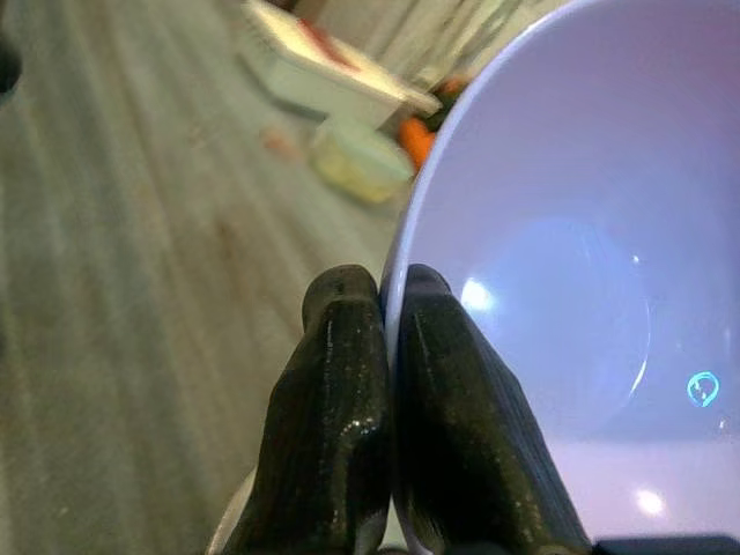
measured distance the surface at (x=106, y=87) to the surface at (x=325, y=221) = 17.8 cm
viewer distance to the surface at (x=42, y=215) = 22.1 cm
the surface at (x=325, y=221) z distance from camera = 37.7 cm
